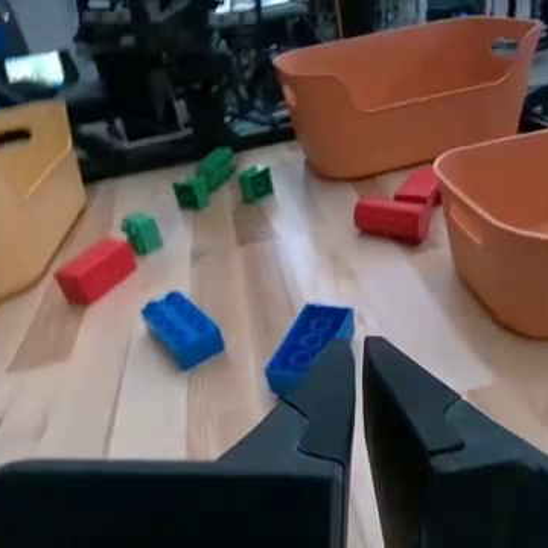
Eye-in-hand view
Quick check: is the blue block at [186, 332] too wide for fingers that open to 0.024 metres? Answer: yep
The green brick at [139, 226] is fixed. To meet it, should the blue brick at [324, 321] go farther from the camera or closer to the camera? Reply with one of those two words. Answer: farther
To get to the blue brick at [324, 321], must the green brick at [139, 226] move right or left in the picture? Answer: right
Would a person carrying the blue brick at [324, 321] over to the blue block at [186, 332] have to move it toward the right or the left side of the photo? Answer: left
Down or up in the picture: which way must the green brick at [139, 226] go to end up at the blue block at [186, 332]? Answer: down
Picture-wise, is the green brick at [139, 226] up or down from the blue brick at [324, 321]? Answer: up
